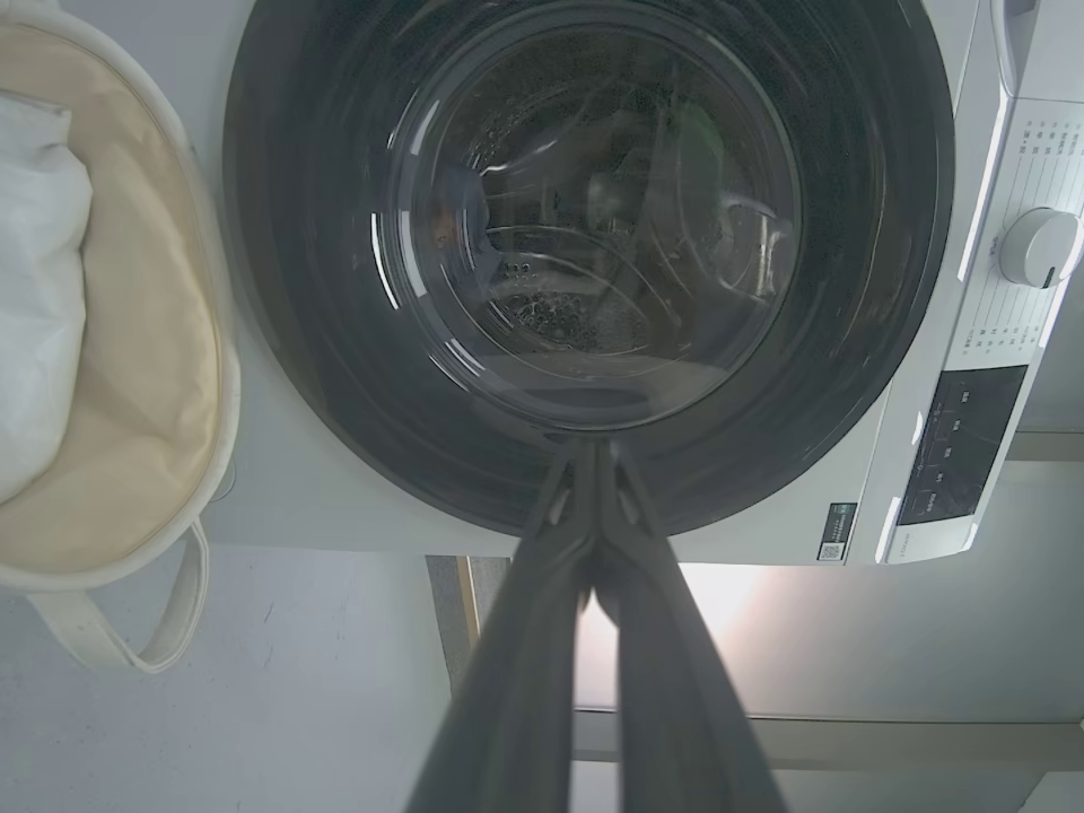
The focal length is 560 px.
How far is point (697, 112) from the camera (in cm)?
40.3
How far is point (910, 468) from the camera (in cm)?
49.6
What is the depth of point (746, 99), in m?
0.39
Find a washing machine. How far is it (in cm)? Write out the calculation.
Position in the image: (682, 224)
Endpoints: (238, 282), (1067, 282)
Size in pixels = 1067 - 238 = 829 px
Actual size ≈ 64.4 cm
Depth = focal length · actual size / size in pixels = 560 · 64.4 / 829 = 43.5 cm
